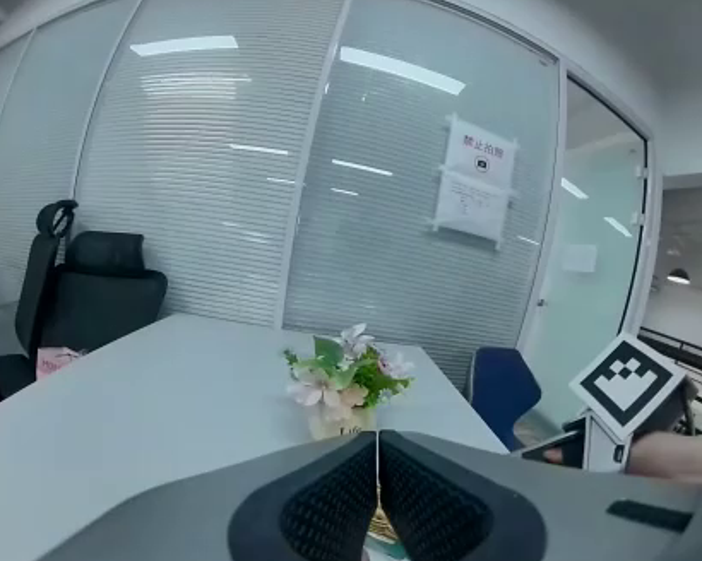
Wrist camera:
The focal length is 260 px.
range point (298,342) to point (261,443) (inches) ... 19.7
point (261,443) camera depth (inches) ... 14.8
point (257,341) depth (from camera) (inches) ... 32.5
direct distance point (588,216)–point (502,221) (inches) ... 52.7
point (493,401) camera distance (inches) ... 32.0
